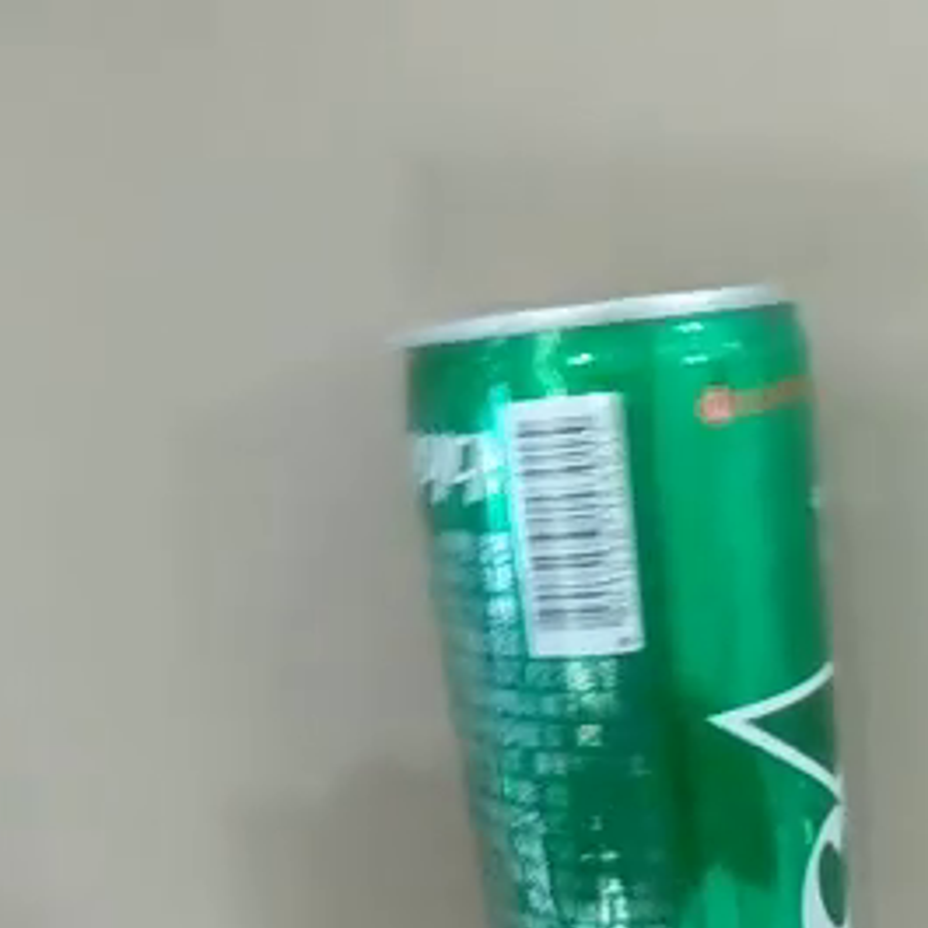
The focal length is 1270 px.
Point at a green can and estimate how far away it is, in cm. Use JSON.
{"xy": [614, 449], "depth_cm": 14.3}
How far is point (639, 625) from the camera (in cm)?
14.8
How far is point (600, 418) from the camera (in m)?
0.142
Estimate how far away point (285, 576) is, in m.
0.195
